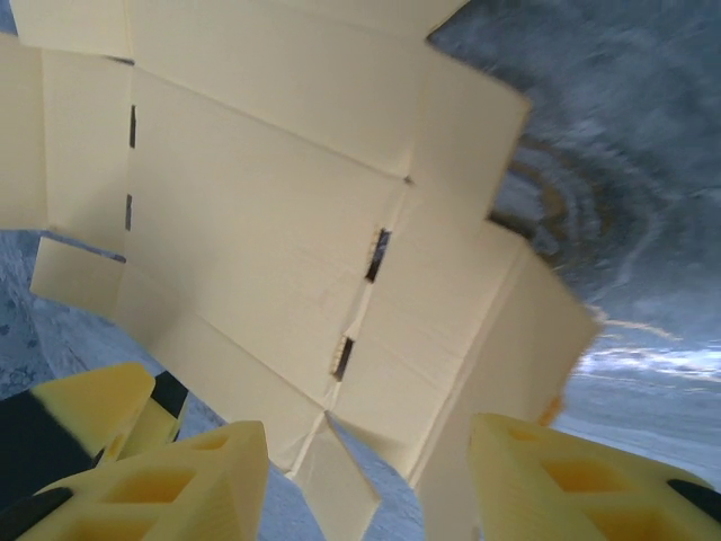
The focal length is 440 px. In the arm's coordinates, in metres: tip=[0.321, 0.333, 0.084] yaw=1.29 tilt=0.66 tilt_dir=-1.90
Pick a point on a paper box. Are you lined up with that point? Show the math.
Paper box: pixel (258, 214)
Going straight down, the gripper lands at: (486, 317)
Gap right in the picture ≈ -0.102 m
Gap up in the picture ≈ 0.017 m
Picture right, in the arm's axes = (cos(yaw), sin(yaw)) = (cos(1.29), sin(1.29)) = (0.277, 0.961)
Picture up, in the arm's axes = (-sin(yaw), cos(yaw)) = (-0.961, 0.277)
Move = gap right × picture right + gap up × picture up = -0.102 × (0.277, 0.961) + 0.017 × (-0.961, 0.277) = (-0.045, -0.093) m
Target = tip + move = (0.321, 0.333) + (-0.045, -0.093) = (0.276, 0.240) m
Length of the move = √((-0.045)² + (-0.093)²) = 0.103 m
Lined up (within 0.02 m)? 0.103 ≥ 0.02, so no
